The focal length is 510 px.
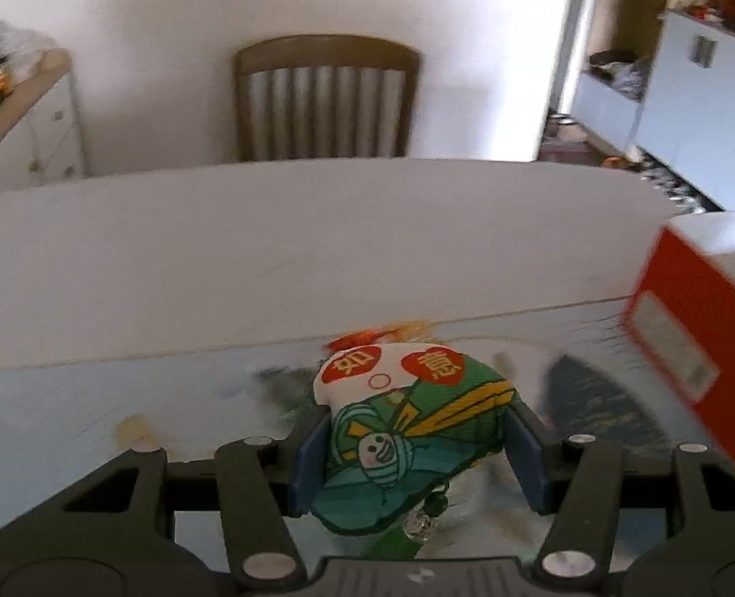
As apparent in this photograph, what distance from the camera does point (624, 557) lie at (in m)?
0.244

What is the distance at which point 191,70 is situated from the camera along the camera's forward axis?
107.7 cm

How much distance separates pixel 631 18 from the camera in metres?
2.482

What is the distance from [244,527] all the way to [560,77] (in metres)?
3.362

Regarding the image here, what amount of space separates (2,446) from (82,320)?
13.2 centimetres

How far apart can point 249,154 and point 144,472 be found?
1197 millimetres

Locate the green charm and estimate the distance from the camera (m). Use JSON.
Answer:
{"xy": [408, 440], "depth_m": 0.134}

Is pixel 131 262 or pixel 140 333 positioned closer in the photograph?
pixel 140 333

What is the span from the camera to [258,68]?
41.84 inches

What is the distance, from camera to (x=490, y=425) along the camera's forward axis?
14.0 cm

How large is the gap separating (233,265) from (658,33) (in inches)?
118.63

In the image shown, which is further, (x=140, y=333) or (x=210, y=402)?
(x=140, y=333)

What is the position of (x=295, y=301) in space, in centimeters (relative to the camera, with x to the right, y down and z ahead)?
(-5.9, 0.2, 41.7)

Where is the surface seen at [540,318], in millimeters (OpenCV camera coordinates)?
(147, 17, 418)

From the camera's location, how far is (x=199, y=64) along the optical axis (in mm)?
1074

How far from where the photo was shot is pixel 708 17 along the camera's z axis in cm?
183.6

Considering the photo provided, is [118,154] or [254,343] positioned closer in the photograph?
[254,343]

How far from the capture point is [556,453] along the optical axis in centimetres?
10.1
